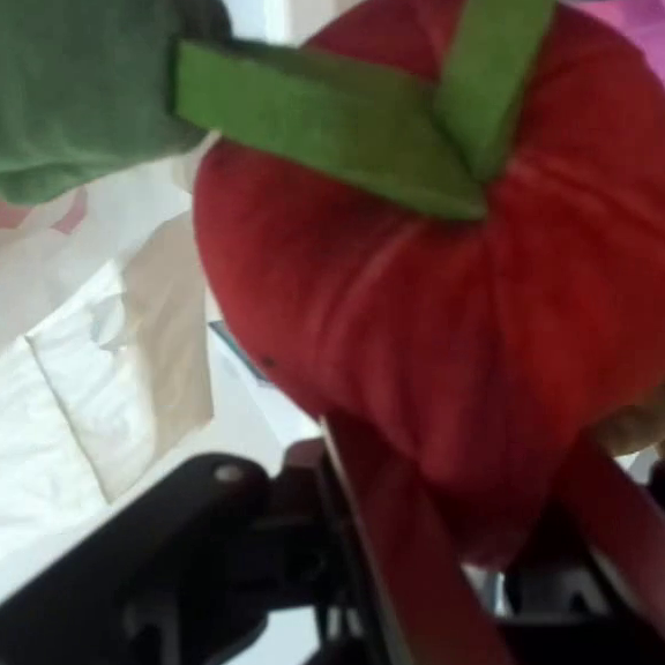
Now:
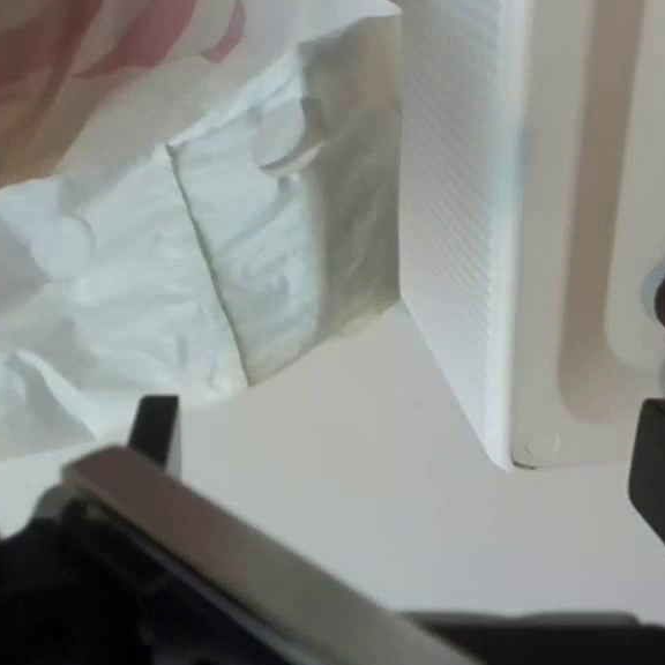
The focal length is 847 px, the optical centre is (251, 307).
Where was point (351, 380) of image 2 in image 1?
[209, 443]
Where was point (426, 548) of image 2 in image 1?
hidden
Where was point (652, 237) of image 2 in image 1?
hidden
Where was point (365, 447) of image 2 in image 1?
hidden
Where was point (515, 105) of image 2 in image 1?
hidden
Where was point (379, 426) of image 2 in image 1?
hidden
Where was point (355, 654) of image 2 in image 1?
on the gripper
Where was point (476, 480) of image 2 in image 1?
hidden
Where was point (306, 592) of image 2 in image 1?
on the gripper
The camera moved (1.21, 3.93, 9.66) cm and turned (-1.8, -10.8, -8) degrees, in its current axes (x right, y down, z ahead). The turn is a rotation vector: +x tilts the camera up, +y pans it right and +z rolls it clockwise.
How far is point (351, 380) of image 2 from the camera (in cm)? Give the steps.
Match in image 1: (209, 443)
Lens distortion: small
Without the rotation = (209, 443) rotated by (1.8, 10.8, 8) degrees = (352, 421)
Parallax in y = 421 − 380 = 41 px
Pixels from centre = 421 − 307 = 114 px
Depth = (focal length × move down − pixels from centre × move ahead) ÷ parallax = (847 × 3.93 − 114 × 9.66) ÷ 41 = (3328.71 − 1101.24) ÷ 41 = 2227.47 ÷ 41 = 54.3 cm
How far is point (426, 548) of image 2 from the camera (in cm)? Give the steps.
Match in image 1: hidden, so can't triangulate
Depth by eye ≈ 63.9 cm
